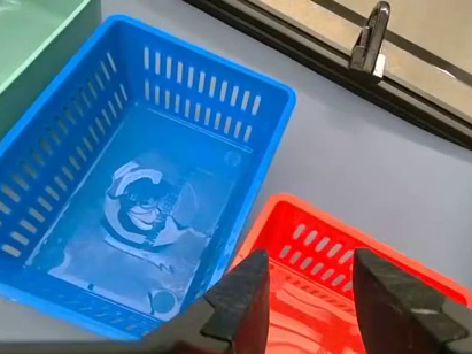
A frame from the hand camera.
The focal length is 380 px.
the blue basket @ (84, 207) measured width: 11.2 cm.
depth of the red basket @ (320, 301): 22.0 cm.
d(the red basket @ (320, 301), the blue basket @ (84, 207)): 14.7 cm.
